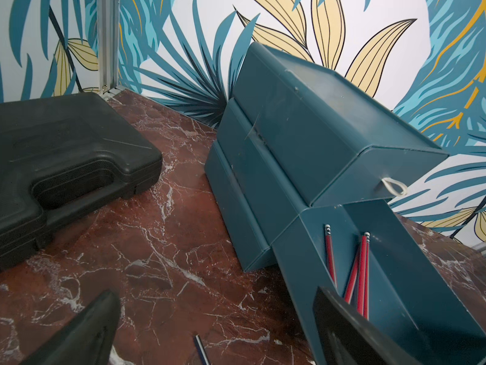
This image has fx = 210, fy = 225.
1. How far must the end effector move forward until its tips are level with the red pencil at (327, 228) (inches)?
6.9in
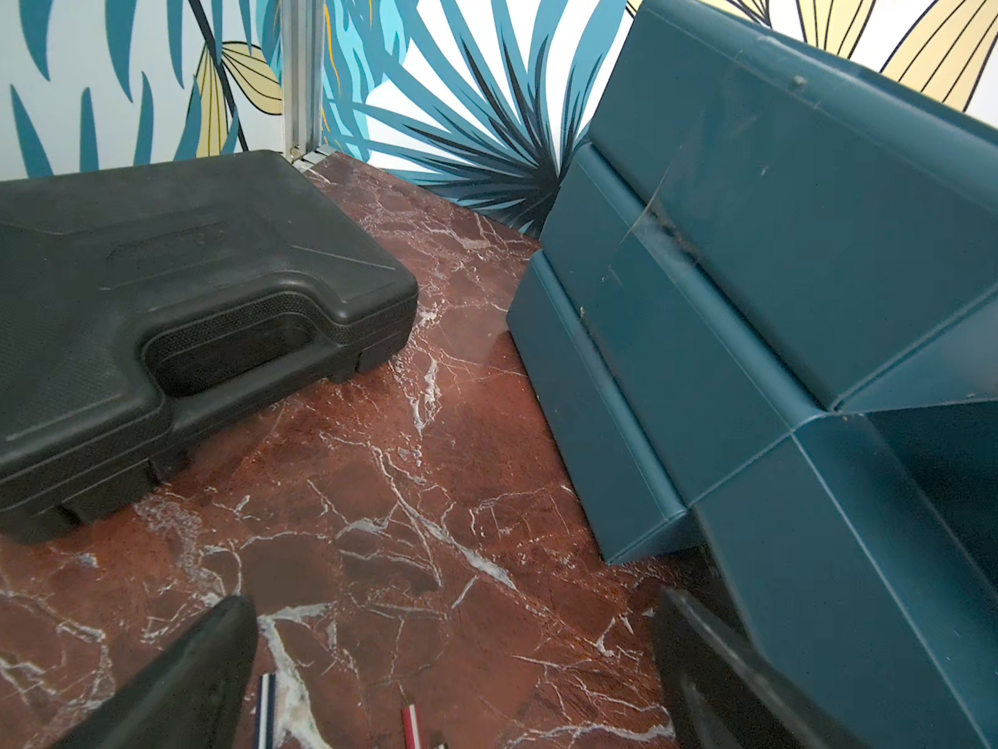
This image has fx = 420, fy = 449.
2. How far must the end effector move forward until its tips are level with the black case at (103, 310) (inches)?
5.1in
